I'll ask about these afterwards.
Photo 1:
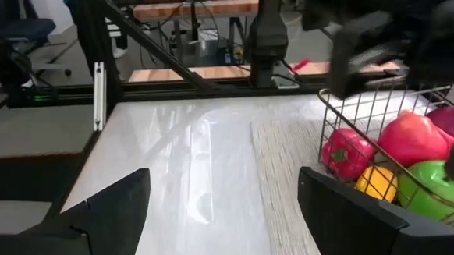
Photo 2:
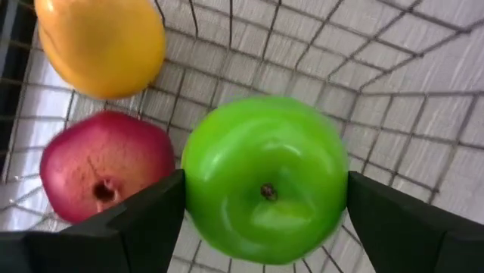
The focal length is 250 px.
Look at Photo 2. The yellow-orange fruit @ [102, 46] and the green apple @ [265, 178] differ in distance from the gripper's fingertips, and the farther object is the yellow-orange fruit.
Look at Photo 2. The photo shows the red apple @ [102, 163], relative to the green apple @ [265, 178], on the left.
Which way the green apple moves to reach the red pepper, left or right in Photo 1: left.
